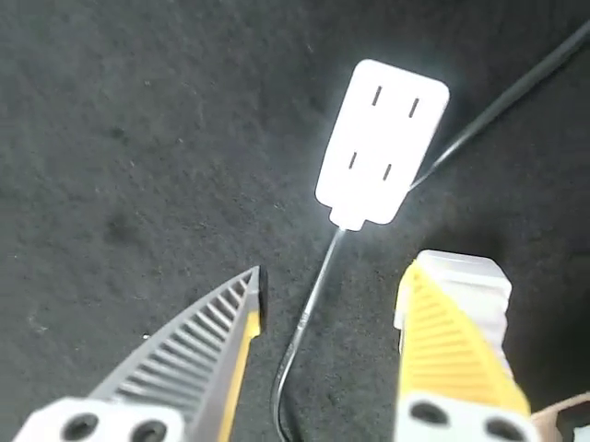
**Question:** the plug near 392,110 how wide
(A) 1.4 centimeters (B) 0.7 centimeters (C) 3.0 centimeters
**Answer:** (C) 3.0 centimeters

**Question:** Could you tell me how long the plug near 392,110 is in the real world?
(A) 3.1 centimeters (B) 18.6 centimeters (C) 5.6 centimeters (D) 10.2 centimeters
**Answer:** (C) 5.6 centimeters

